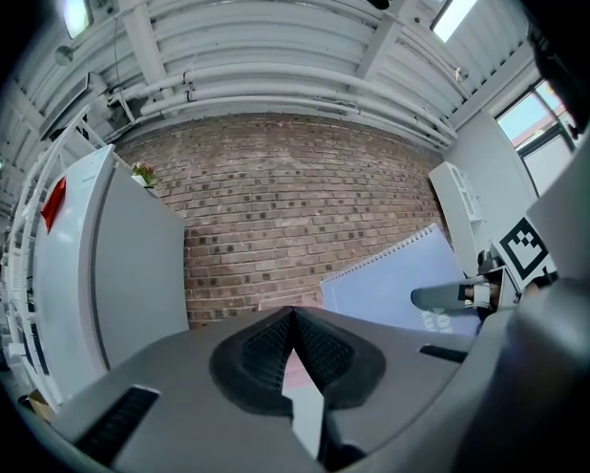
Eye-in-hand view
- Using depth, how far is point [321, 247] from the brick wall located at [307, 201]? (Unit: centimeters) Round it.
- distance from point [321, 247] to the brick wall located at [307, 201] is roughly 30 centimeters
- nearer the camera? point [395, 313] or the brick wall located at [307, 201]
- Between point [395, 313] and the brick wall located at [307, 201], the lens is nearest to point [395, 313].
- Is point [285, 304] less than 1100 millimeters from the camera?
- yes
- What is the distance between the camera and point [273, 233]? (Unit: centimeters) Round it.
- Point [273, 233] appears at a camera distance of 82 centimeters.
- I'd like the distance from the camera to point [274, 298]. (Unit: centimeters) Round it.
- The estimated depth of point [274, 298] from the camera is 74 centimeters.
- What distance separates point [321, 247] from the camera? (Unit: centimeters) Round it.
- The depth of point [321, 247] is 85 centimeters.
